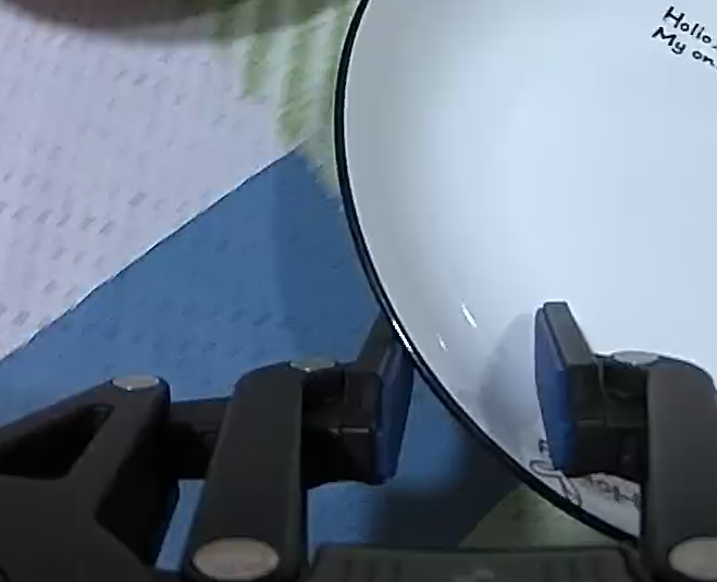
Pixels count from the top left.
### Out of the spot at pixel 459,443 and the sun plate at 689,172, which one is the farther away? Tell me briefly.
the spot at pixel 459,443

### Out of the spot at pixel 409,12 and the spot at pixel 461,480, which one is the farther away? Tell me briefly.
the spot at pixel 461,480

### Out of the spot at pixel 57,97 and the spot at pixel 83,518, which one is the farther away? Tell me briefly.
the spot at pixel 57,97

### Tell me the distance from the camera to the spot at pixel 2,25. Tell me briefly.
24.4 cm from the camera.

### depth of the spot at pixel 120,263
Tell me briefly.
Maybe 22.8 cm.

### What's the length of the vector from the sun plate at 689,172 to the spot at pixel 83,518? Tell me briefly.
Around 16.8 cm.

